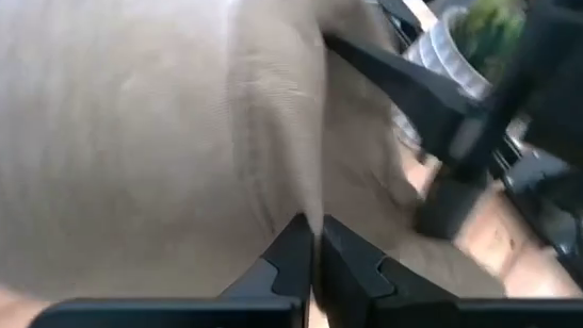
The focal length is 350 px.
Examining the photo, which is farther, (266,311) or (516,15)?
(516,15)

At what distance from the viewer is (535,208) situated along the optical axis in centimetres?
46.2

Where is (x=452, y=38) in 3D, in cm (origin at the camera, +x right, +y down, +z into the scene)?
(16.9, -13.2, 36.8)

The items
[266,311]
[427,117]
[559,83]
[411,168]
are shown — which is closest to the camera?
[266,311]

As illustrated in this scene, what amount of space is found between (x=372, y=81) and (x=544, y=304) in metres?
0.14

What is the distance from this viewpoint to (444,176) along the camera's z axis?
152mm

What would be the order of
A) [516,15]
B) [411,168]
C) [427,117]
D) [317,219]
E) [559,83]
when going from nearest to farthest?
1. [317,219]
2. [559,83]
3. [427,117]
4. [516,15]
5. [411,168]

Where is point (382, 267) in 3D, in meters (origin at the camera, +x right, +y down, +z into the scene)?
(0.018, 0.021, 0.070)

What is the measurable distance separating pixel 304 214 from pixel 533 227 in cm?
48.7

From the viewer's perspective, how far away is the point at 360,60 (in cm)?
16.0

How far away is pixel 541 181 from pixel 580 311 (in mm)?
547

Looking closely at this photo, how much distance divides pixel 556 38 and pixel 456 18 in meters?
0.29

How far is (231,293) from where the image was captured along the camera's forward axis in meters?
0.06

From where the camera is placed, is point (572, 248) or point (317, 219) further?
point (572, 248)

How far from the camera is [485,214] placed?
44.8 centimetres

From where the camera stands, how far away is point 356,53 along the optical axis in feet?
0.52

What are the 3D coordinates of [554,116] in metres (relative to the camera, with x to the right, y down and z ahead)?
(0.099, -0.018, 0.131)

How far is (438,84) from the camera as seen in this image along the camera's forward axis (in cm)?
15.0

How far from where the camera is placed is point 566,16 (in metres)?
0.12

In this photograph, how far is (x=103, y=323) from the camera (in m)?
0.03

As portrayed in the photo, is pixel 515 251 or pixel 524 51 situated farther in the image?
pixel 515 251

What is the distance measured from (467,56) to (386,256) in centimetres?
35.3

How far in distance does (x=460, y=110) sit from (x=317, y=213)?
0.08 m
